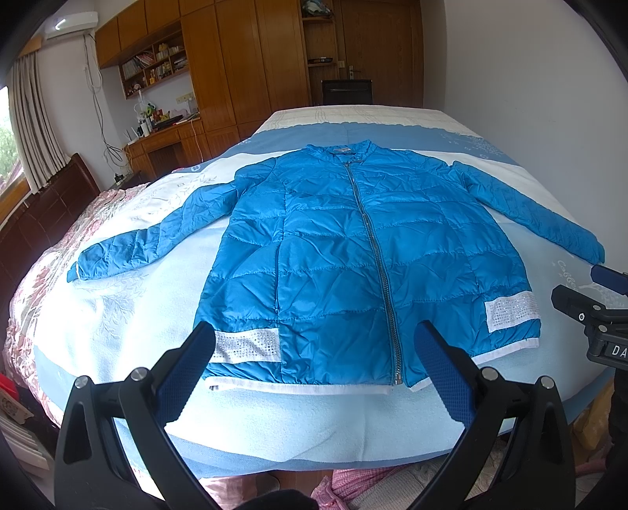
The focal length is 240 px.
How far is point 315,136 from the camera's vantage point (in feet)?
2.576

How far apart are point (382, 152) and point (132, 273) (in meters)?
0.588

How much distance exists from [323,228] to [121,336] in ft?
1.137

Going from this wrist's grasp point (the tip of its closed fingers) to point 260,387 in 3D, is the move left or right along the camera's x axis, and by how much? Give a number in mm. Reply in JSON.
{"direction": "left", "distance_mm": 48}

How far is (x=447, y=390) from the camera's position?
0.225 feet

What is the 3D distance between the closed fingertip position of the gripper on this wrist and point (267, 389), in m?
0.111

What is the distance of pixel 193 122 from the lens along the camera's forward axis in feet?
6.022

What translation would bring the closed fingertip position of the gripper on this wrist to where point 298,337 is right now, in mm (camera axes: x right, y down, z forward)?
(-15, 42, 95)

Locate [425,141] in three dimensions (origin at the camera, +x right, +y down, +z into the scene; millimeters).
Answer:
(395, -412, 713)

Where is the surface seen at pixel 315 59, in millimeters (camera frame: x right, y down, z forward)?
(17, -1887, 1702)

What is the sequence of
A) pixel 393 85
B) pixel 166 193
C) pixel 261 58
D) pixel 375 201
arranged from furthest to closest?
pixel 393 85, pixel 261 58, pixel 166 193, pixel 375 201

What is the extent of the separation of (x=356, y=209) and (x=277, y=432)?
1.015ft

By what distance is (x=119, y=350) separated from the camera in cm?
24.5

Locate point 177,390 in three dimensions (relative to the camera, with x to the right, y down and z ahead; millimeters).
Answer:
(-48, 46, 65)

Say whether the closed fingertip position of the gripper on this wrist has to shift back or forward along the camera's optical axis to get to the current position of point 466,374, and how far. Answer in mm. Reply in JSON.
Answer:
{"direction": "back", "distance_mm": 69}

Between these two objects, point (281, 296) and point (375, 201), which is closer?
point (281, 296)

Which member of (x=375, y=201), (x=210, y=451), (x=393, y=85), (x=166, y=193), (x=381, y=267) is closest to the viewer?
(x=210, y=451)

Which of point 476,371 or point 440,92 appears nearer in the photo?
point 476,371

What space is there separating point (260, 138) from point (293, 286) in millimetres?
797

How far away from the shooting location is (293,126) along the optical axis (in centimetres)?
92.4

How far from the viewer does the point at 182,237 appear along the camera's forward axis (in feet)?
1.285

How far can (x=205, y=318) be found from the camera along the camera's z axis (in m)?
0.239

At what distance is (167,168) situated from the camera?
2150 millimetres

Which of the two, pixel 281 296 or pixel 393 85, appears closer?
pixel 281 296

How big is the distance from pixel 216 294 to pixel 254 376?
0.112m

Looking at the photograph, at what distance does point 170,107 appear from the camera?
2081 millimetres

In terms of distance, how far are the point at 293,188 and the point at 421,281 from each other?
0.264 m
